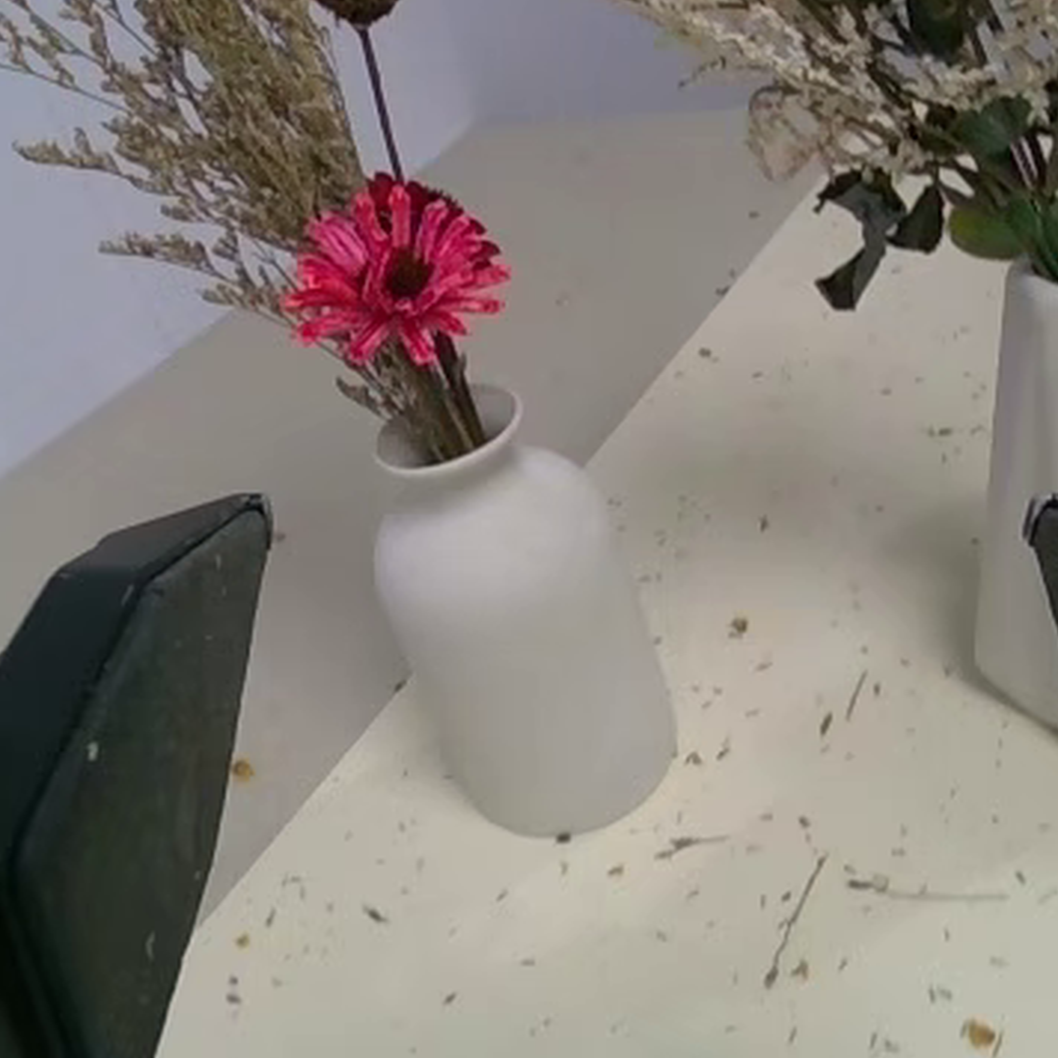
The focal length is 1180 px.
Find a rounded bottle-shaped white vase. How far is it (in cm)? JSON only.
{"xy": [506, 589], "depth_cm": 33.0}
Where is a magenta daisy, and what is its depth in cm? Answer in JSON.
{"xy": [393, 271], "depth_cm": 29.6}
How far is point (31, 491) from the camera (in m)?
0.698
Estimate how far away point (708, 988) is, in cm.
32.4
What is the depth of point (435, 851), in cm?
38.9
